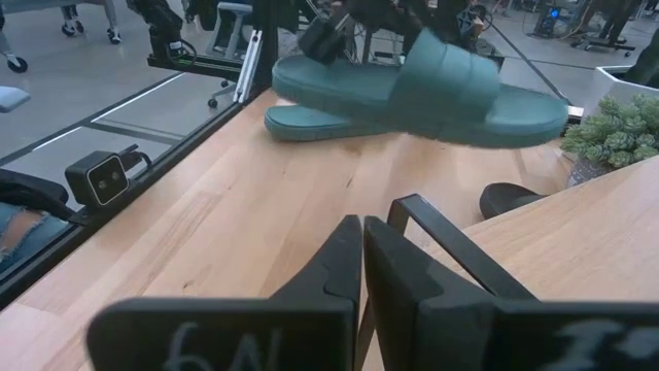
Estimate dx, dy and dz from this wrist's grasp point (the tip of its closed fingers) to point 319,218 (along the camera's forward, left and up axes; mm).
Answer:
(274, 21, -20)

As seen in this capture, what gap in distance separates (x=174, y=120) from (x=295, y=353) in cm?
287.7

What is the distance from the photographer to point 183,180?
425 mm

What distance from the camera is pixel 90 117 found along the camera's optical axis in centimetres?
254.0

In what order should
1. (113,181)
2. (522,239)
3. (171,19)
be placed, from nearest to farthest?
(522,239) < (113,181) < (171,19)

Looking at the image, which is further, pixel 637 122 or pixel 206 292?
pixel 637 122

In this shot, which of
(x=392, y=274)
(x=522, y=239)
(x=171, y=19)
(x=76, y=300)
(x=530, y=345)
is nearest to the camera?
(x=530, y=345)

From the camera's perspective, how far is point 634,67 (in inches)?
18.99

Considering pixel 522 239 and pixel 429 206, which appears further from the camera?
pixel 522 239

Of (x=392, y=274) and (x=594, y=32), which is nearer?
(x=392, y=274)

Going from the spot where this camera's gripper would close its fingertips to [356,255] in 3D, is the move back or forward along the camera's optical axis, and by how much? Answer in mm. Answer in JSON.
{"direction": "back", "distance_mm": 32}

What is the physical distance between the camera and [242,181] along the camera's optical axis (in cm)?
43.2

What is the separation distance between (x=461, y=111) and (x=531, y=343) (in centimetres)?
25.8

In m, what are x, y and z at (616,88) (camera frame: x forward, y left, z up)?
(0.450, -0.394, 0.133)

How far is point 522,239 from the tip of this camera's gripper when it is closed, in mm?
107

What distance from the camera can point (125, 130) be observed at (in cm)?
243.6

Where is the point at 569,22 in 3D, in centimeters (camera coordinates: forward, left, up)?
(463.3, -340.4, 230.3)

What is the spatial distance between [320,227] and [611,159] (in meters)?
0.343

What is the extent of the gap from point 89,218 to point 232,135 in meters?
0.241

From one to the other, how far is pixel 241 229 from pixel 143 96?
10.375 ft

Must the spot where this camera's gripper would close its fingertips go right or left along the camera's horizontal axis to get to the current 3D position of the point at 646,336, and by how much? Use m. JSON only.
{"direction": "right", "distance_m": 0.022}

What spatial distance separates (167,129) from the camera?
2458 mm

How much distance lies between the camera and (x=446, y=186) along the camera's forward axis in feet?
1.509

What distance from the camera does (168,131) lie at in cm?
244.2

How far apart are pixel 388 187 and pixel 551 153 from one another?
32.9cm

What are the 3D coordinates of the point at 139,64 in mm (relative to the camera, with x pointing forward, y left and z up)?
(3610, 2069, 1328)

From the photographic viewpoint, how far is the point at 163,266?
312 millimetres
